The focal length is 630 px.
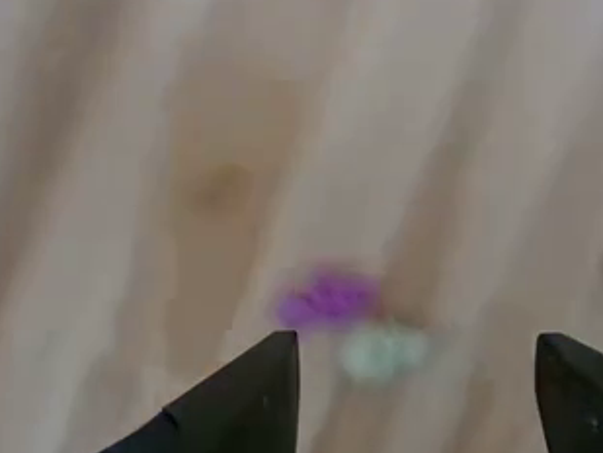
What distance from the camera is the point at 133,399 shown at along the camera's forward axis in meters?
0.22

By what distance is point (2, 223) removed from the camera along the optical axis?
0.20 meters

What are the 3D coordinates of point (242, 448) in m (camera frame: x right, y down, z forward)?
(-0.007, 0.026, 0.074)

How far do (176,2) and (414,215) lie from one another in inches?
4.13

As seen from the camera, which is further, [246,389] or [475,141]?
[475,141]

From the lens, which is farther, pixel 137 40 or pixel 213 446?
pixel 137 40

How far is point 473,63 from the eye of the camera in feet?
0.71

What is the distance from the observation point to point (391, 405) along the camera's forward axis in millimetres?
244

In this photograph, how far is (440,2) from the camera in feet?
0.69

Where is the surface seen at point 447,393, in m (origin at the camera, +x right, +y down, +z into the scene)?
(0.059, 0.067, 0.248)

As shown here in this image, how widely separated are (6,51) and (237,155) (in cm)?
7.1

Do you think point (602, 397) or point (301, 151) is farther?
point (301, 151)

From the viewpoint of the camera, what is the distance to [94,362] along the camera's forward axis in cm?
21.8

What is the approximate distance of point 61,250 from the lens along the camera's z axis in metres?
0.21

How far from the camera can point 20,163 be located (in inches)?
7.82

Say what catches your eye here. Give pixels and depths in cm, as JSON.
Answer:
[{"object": "purple trinket", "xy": [324, 299], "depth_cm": 22.5}]

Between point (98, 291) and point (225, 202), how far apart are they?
0.165ft

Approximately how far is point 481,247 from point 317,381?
0.262ft
